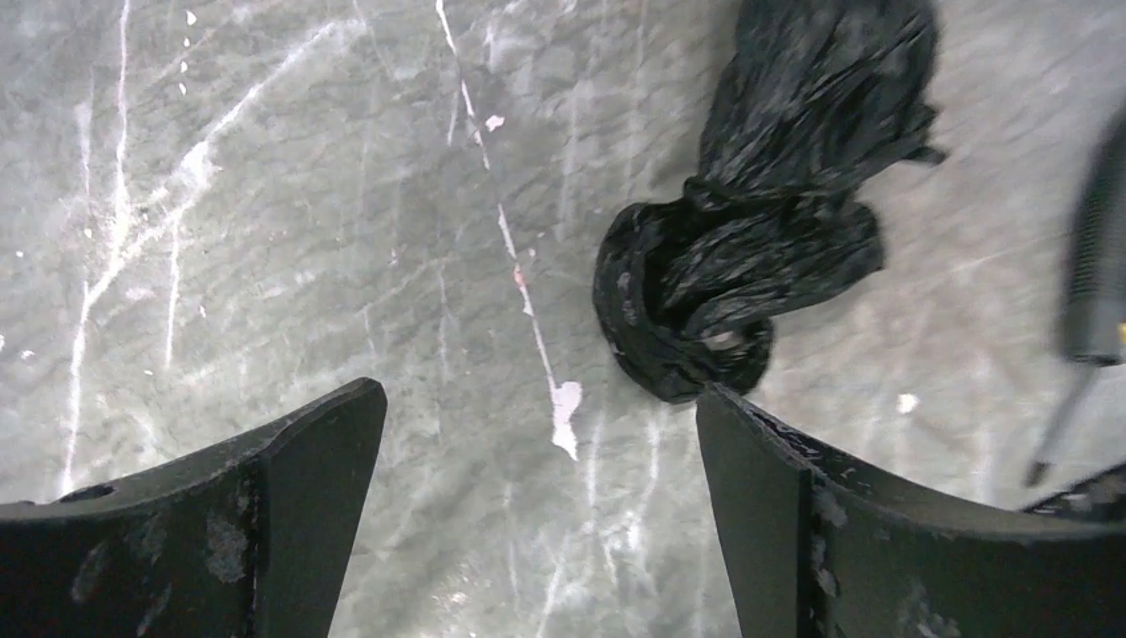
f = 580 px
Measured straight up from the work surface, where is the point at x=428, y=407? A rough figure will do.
approx. 0 mm

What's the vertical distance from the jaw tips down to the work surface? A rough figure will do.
approx. 98 mm

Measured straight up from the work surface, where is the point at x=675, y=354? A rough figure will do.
approx. 27 mm

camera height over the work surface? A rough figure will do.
approx. 246 mm

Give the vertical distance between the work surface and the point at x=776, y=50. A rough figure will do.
approx. 59 mm

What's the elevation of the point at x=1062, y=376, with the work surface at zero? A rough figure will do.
approx. 0 mm

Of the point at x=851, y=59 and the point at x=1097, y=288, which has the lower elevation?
the point at x=1097, y=288

